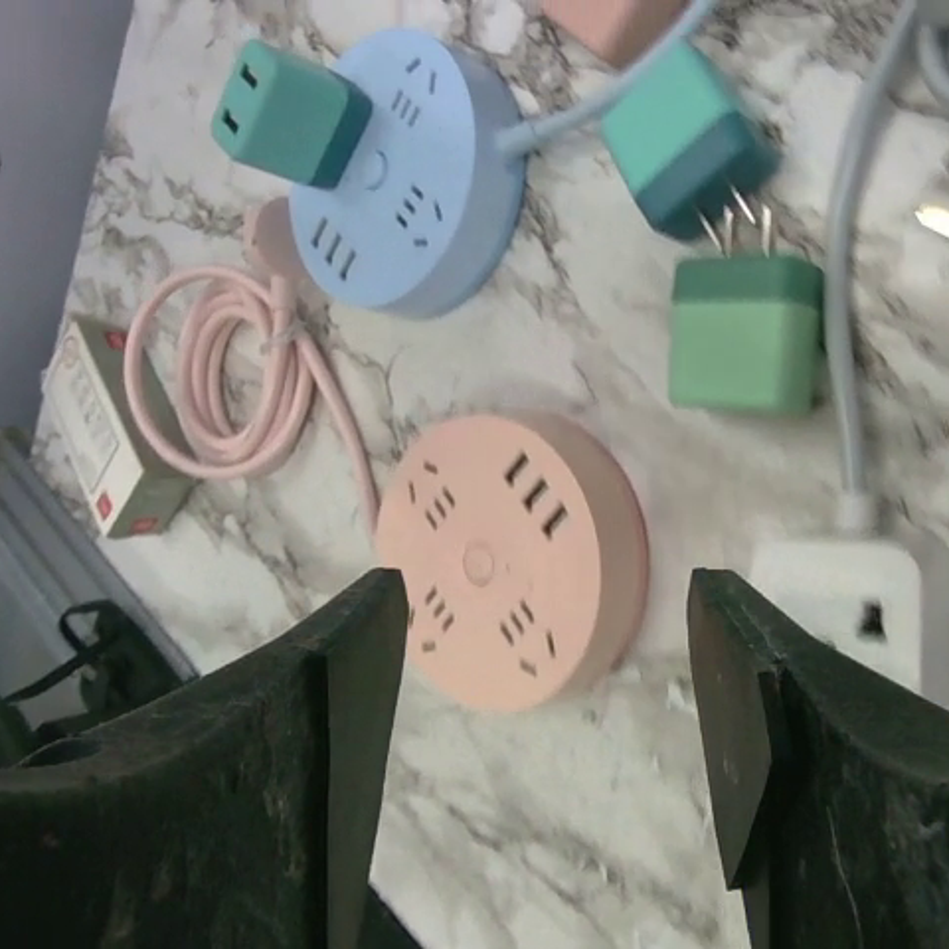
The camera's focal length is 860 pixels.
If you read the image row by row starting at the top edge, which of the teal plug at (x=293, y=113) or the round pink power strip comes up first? The teal plug.
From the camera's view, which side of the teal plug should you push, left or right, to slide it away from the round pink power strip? Right.
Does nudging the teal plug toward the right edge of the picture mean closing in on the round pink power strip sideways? Yes.
